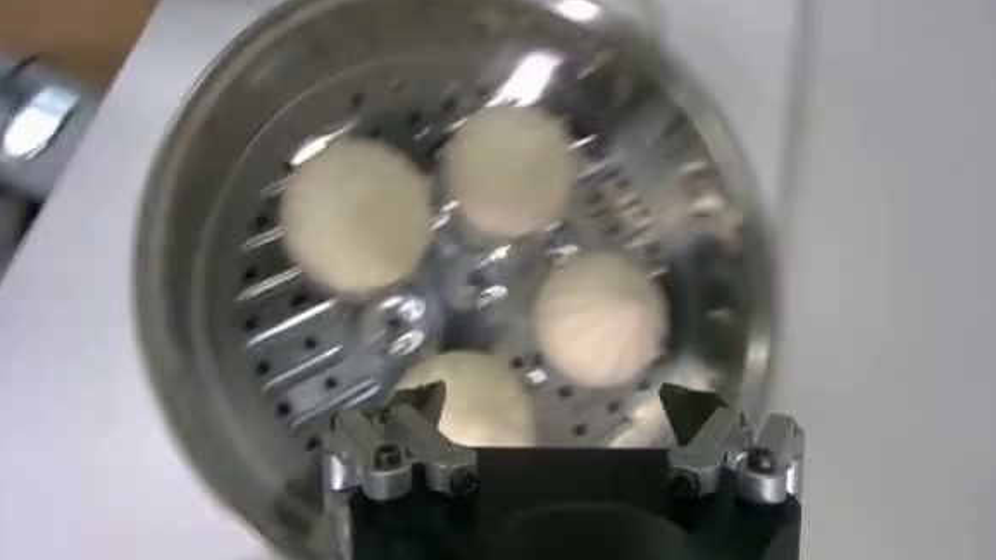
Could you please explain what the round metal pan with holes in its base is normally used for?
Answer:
It is normally used for steaming food.
What does the buns near (509, 166) measure across?
Answer:
0.074 m
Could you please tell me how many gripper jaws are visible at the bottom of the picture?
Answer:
Two gripper jaws.
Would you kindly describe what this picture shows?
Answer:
A robot gripper is positioned over a round, shiny metal steamer pan with holes in its base, which holds several pale, round bun-like items and rests on a white surface.
